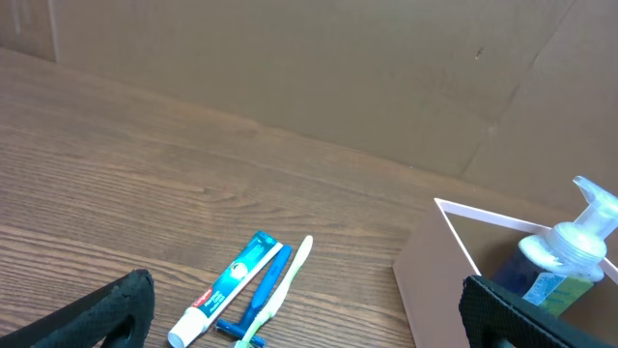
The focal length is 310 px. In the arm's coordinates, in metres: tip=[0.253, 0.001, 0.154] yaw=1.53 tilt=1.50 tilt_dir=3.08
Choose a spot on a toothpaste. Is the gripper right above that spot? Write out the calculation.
Toothpaste: at (263, 247)
Going straight down, the gripper lands: below the picture
Offset right in the picture ≈ -0.002 m
Offset up in the picture ≈ 0.171 m
Picture right, in the arm's axes = (cos(yaw), sin(yaw)) = (cos(1.53), sin(1.53)) = (0.041, 0.999)
Picture up, in the arm's axes = (-sin(yaw), cos(yaw)) = (-0.999, 0.041)
Move = offset right × picture right + offset up × picture up = -0.002 × (0.041, 0.999) + 0.171 × (-0.999, 0.041) = (-0.171, 0.005) m
Target = tip + move = (0.253, 0.001) + (-0.171, 0.005) = (0.082, 0.006) m
Distance to move = √((-0.171)² + 0.005²) = 0.171 m
Lined up (within 0.02 m)? 0.171 ≥ 0.02, so no
